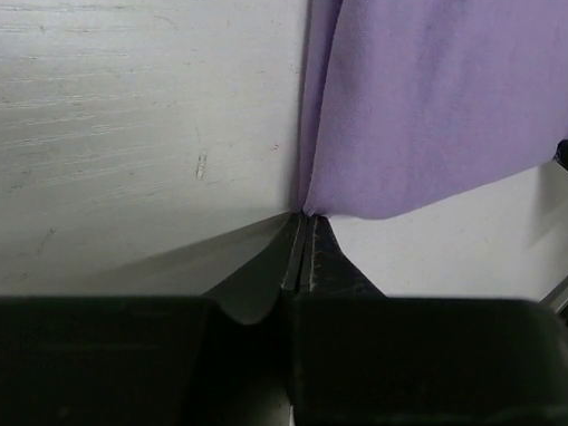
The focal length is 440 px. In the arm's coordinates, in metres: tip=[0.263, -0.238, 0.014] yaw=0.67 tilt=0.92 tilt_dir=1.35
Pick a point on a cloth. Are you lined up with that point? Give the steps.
Cloth: pixel (464, 18)
Where the gripper would land if lowered vertically: (299, 220)
Gap right in the picture ≈ 0.074 m
Gap up in the picture ≈ 0.066 m
Picture right, in the arm's axes = (cos(yaw), sin(yaw)) = (cos(0.67), sin(0.67)) = (0.784, 0.621)
Picture up, in the arm's axes = (-sin(yaw), cos(yaw)) = (-0.621, 0.784)
Move = gap right × picture right + gap up × picture up = 0.074 × (0.784, 0.621) + 0.066 × (-0.621, 0.784) = (0.017, 0.098) m
New position = tip + move = (0.263, -0.238) + (0.017, 0.098) = (0.280, -0.140) m
Length of the move = √(0.017² + 0.098²) = 0.099 m
Lined up (within 0.02 m)? 0.099 ≥ 0.02, so no
